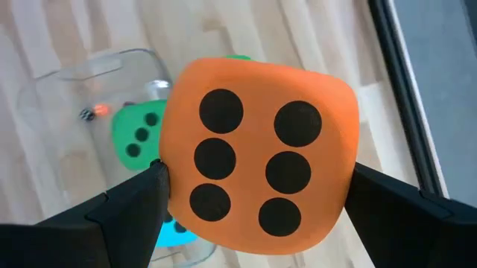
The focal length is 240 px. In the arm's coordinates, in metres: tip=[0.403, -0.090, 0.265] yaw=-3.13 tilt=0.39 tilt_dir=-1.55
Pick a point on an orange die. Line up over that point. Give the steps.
Orange die: at (256, 155)
Going straight down, the gripper lands at: (259, 175)
Error right in the picture ≈ -0.002 m
Error up in the picture ≈ 0.009 m
Picture right, in the arm's axes = (cos(yaw), sin(yaw)) = (cos(-3.13), sin(-3.13)) = (-1.000, -0.012)
Picture up, in the arm's axes = (-sin(yaw), cos(yaw)) = (0.012, -1.000)
Move = error right × picture right + error up × picture up = -0.002 × (-1.000, -0.012) + 0.009 × (0.012, -1.000) = (0.002, -0.009) m
New position = tip + move = (0.403, -0.090) + (0.002, -0.009) = (0.405, -0.099) m
Distance to move = √(0.002² + (-0.009)²) = 0.009 m
Already lined up (within 0.02 m)? 0.009 < 0.02, so yes
